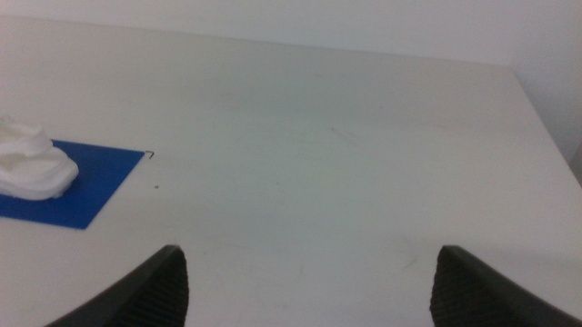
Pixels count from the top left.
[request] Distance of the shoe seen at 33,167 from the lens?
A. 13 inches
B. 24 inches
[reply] A
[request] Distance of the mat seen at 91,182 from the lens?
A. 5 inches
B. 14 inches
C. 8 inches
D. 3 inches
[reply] B
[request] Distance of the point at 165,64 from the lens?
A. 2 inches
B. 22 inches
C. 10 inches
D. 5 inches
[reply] B
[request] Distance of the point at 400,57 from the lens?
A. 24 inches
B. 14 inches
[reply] A
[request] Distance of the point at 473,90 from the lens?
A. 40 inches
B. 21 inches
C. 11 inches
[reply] B
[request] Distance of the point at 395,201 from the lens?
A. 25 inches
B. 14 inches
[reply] B
